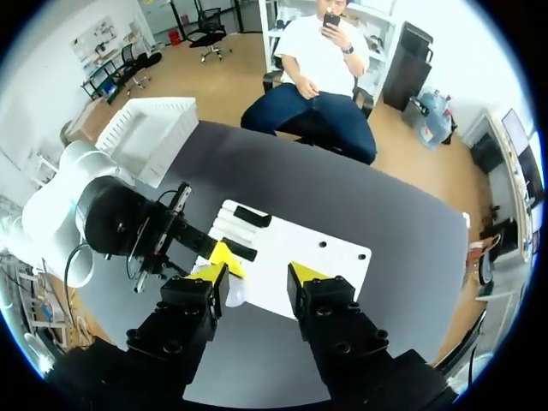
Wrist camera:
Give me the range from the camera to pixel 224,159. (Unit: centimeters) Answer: About 39.4 cm
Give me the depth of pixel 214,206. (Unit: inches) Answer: About 13.9 in
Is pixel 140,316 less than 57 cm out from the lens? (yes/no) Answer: Yes
